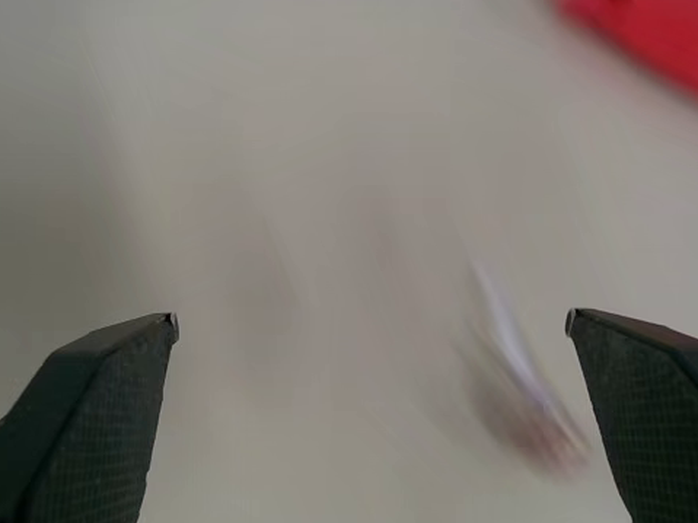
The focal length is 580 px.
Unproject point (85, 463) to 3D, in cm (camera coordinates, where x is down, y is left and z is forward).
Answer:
(2.4, 3.1, 6.5)

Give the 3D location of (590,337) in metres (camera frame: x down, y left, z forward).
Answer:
(0.013, -0.040, 0.095)

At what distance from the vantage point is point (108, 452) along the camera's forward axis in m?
0.07

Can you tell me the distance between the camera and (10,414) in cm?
6.3

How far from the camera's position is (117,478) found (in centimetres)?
7.4

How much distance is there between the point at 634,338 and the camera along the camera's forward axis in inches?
3.17

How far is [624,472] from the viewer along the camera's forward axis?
82mm

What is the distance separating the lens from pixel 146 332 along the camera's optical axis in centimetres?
8.8

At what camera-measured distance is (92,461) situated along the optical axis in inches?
2.64

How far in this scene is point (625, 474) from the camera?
0.267ft

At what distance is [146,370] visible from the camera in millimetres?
88

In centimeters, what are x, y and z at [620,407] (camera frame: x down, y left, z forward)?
(2.2, -4.0, 8.4)
